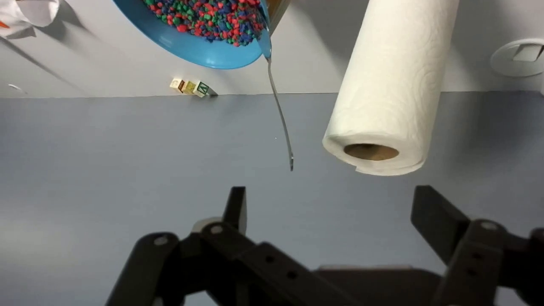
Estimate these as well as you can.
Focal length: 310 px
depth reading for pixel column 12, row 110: 68.6 inches
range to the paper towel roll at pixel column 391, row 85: 10.2 inches
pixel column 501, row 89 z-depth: 22.2 inches
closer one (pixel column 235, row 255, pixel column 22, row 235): pixel column 235, row 255
